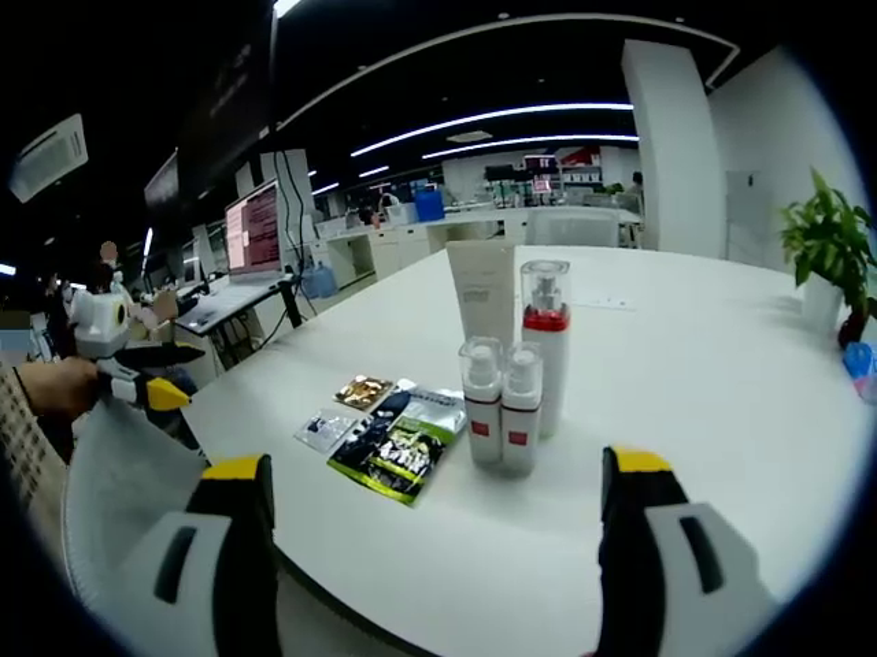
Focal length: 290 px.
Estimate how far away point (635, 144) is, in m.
3.92
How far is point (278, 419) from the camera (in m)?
0.34
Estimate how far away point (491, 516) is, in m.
0.19
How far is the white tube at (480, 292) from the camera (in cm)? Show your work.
Physical size ≈ 4.9 cm
Edges: (456, 292), (514, 292)
Size in the image = 514 − 456 = 58 px
Depth = focal length × physical size ÷ size in the image = 290 × 4.9 ÷ 58 = 24.5 cm
